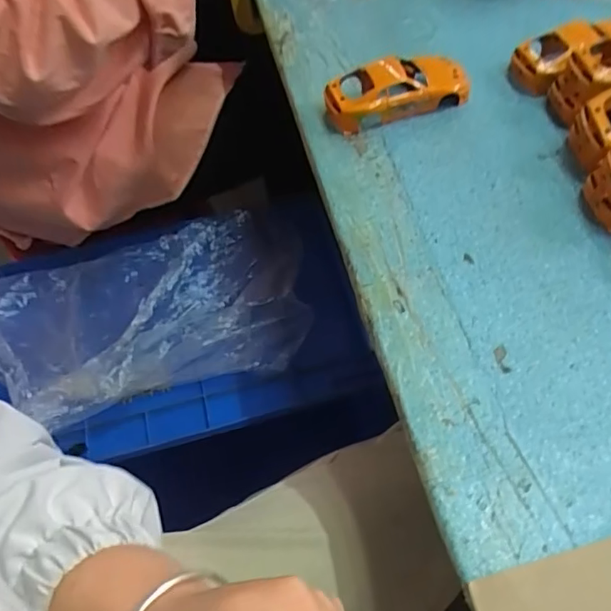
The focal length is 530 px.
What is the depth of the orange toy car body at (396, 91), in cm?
46.5
